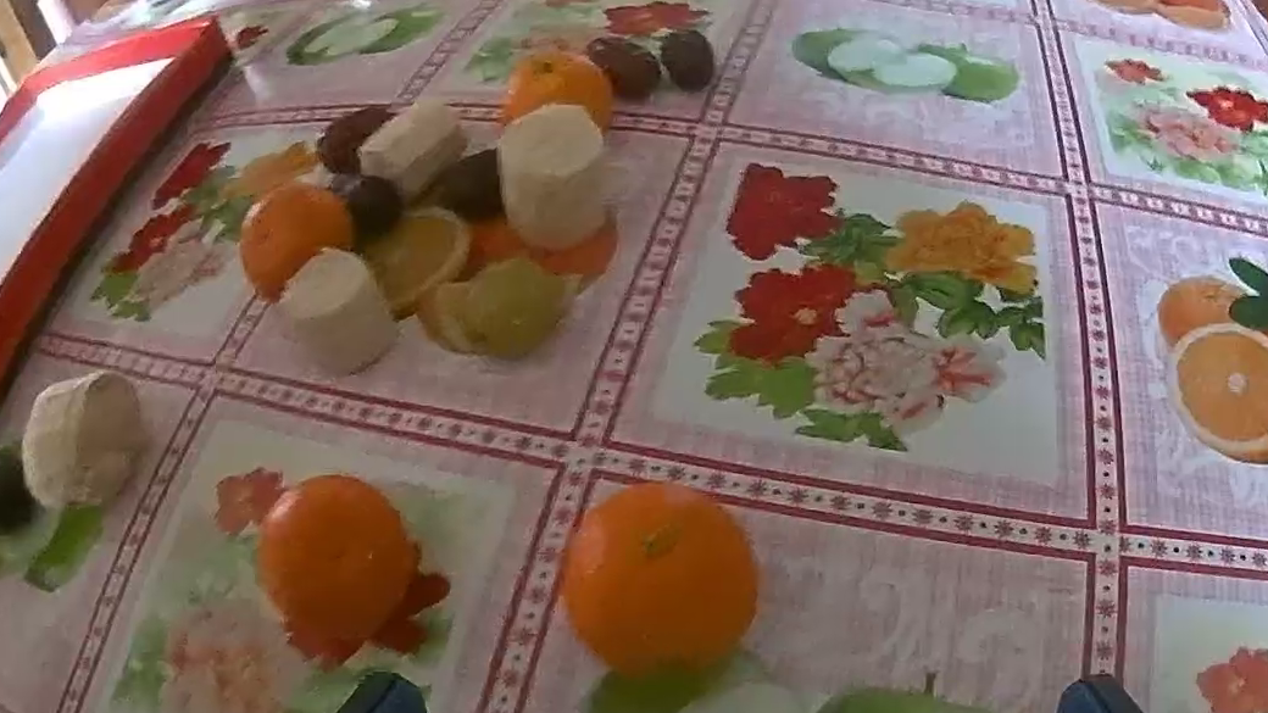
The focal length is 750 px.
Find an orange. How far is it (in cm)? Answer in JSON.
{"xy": [657, 586], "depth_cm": 12.6}
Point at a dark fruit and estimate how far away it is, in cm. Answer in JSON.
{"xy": [630, 70], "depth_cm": 22.4}
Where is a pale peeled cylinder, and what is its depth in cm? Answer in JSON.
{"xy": [549, 152], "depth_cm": 17.4}
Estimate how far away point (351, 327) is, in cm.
16.9
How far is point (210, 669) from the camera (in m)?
0.140
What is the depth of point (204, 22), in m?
0.244
